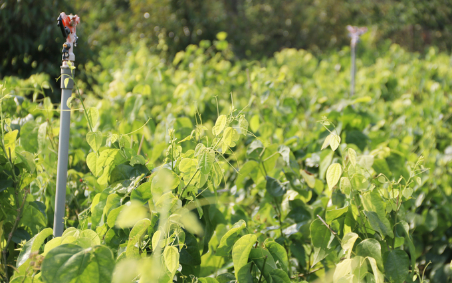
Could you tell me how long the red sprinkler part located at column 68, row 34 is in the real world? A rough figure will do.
0.1 m

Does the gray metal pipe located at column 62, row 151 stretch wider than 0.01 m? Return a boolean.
true

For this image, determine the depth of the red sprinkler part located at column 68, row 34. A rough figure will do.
1.3 m

